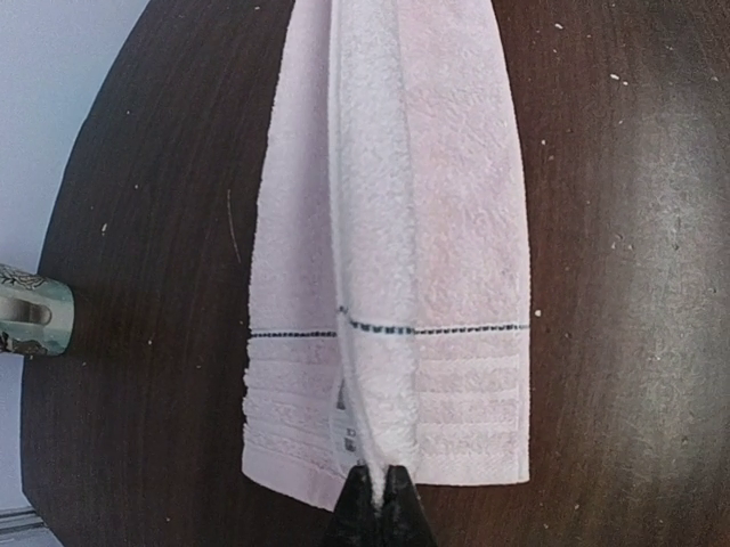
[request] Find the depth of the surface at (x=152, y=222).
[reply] 26.7 cm
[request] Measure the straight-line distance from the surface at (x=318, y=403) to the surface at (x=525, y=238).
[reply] 12.9 cm
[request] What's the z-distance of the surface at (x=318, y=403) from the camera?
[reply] 18.7 cm
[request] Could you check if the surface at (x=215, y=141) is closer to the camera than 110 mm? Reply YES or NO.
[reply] NO
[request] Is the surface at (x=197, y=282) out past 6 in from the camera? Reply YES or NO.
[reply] YES
